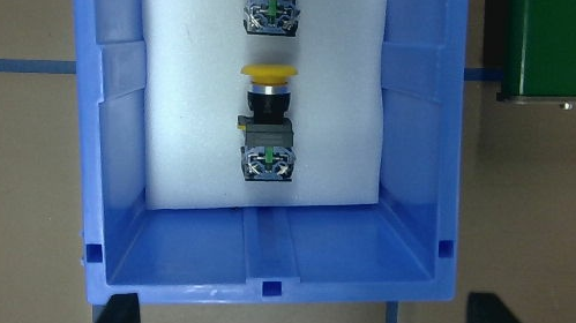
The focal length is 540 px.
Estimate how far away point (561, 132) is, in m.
0.43
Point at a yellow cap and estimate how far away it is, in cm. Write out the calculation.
Pixel: (264, 74)
Endpoints: (245, 74), (296, 74)
Size in pixels = 296 - 245 = 51 px
Actual size ≈ 3.4 cm
Depth = focal length · actual size / size in pixels = 540 · 3.4 / 51 = 36.0 cm
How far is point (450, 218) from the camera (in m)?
0.29
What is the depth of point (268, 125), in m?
0.36
